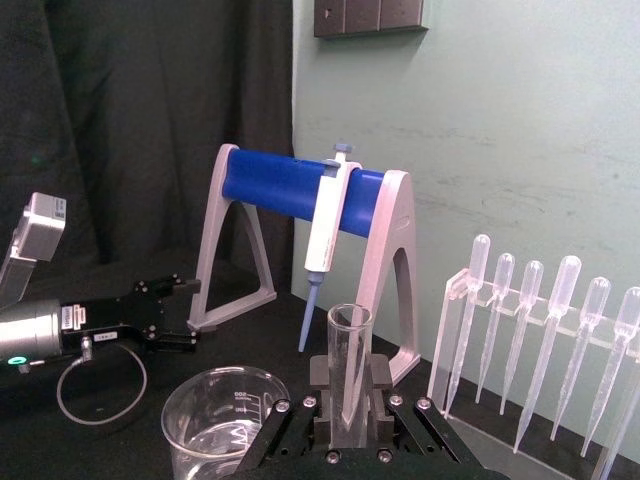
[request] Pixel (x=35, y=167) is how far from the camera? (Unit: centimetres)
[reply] About 69.1 centimetres from the camera.
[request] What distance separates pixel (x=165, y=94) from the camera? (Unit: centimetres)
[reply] Roughly 81.6 centimetres.
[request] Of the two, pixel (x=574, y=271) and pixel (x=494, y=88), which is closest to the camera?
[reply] Pixel (x=574, y=271) is in front.
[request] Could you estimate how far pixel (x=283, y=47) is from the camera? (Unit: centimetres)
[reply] Approximately 94.4 centimetres.
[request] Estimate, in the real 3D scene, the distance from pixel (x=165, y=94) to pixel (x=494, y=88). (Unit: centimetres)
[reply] I get 64.3 centimetres.
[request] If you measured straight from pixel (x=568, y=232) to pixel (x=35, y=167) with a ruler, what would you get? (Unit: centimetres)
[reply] Approximately 93.6 centimetres.
